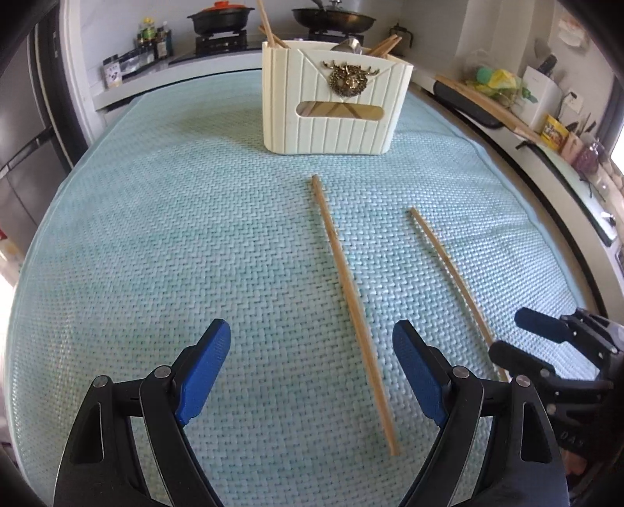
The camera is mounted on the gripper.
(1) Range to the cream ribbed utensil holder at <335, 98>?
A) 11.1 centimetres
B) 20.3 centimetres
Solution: B
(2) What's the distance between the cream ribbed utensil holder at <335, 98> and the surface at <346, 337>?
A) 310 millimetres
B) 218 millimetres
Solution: B
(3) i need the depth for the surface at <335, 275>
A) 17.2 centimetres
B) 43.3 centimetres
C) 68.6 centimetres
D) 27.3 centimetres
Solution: A
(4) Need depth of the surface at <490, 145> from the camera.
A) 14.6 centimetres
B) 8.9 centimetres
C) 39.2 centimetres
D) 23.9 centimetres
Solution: C
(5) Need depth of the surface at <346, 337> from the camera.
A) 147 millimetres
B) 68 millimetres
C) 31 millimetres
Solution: A
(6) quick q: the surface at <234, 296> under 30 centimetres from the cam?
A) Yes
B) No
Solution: A
